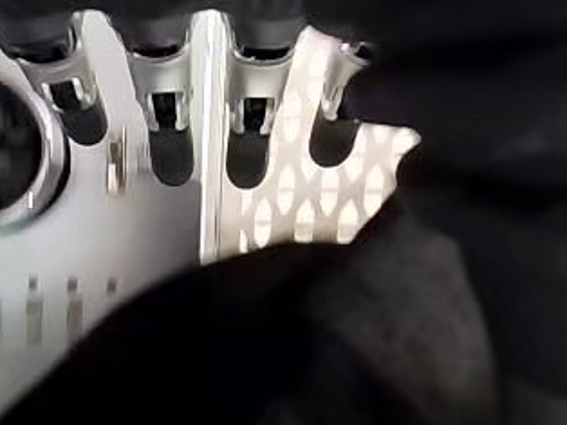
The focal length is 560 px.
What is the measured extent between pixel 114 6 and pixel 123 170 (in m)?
0.113

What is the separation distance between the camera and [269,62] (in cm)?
12.8

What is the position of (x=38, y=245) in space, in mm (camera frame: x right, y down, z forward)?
(-82, 11, 182)

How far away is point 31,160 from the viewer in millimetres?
177

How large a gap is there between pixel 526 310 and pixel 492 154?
0.69 inches

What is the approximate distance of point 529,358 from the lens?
6.6 cm

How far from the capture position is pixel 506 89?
2.13 inches

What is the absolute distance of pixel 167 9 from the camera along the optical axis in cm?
7.9

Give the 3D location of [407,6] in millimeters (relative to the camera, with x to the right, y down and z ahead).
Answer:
(11, -19, 57)

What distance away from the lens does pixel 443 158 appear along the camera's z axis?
0.063 metres

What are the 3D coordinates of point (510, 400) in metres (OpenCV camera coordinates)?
(0.028, 0.023, 0.072)

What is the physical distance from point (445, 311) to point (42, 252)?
0.417 ft

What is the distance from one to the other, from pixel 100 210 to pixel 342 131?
0.086m

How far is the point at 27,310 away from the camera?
0.598ft

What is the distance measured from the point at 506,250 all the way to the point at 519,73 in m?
0.018

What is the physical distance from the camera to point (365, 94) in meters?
0.070

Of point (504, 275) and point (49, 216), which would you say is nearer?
point (504, 275)

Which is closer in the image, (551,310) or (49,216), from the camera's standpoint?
(551,310)

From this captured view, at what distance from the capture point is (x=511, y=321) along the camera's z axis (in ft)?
0.214

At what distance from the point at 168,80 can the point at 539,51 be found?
9.9 cm
